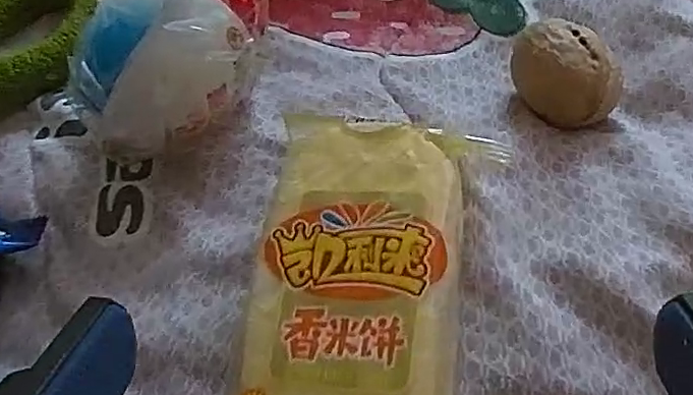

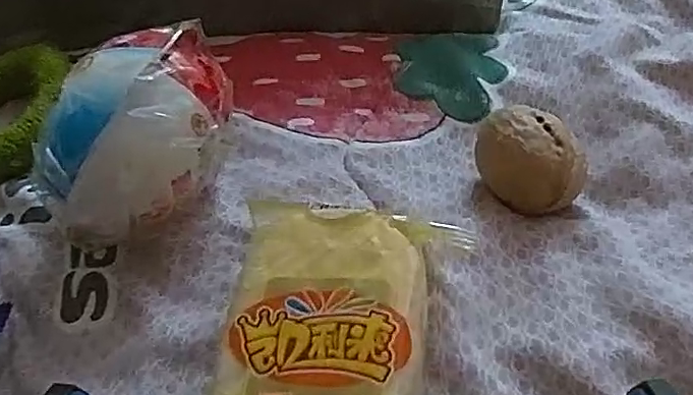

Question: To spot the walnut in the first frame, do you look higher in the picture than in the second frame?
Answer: yes

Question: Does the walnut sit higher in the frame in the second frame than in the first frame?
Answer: no

